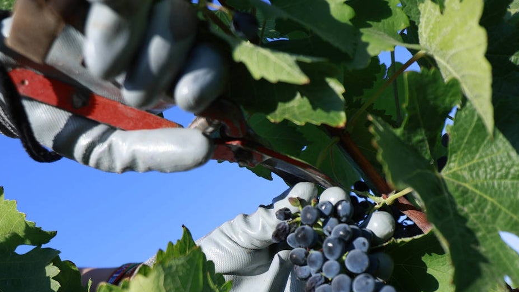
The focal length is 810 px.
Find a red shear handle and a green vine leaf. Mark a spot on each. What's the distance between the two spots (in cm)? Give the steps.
Red shear handle: at (85, 102), depth ≈ 43.3 cm
Green vine leaf: at (291, 97), depth ≈ 40.7 cm
Gap across the image ≈ 10.8 cm
Depth gap = 43.3 - 40.7 = 2.6 cm
Straight-line distance = √(gap across the image² + depth gap²) = √(10.8² + 2.6²) = 11.1 cm
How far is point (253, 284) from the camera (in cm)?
52.3
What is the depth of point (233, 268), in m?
0.52
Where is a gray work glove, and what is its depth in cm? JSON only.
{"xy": [255, 277], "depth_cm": 52.6}
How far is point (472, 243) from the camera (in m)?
0.39
